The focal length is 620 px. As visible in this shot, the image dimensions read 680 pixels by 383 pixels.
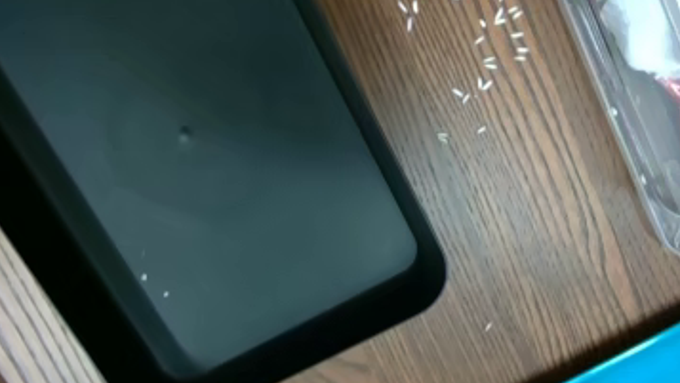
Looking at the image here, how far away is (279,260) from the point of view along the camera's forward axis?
1.141 feet

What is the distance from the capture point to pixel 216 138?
1.099 ft

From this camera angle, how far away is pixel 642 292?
14.00 inches

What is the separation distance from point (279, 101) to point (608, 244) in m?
0.203

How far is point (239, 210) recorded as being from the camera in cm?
34.2

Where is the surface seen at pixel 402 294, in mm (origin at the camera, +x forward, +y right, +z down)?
(349, 36, 59)

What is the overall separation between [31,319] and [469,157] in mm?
264

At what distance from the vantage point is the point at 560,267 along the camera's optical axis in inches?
13.87

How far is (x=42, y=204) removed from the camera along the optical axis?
1.108 ft

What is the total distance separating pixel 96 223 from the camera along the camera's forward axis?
34.3 cm

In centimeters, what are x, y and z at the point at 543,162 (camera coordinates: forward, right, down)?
(34.1, 11.3, -1.6)

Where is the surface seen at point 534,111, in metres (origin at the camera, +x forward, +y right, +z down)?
(0.336, 0.106, -0.043)

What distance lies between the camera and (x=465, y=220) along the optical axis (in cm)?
34.6

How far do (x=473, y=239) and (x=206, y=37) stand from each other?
0.180 meters

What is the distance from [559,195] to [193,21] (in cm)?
21.8

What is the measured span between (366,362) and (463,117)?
0.501 feet

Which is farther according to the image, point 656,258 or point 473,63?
point 656,258

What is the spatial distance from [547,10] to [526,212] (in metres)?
0.109

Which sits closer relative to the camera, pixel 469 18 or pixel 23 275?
pixel 469 18

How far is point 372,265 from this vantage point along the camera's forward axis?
34.9cm
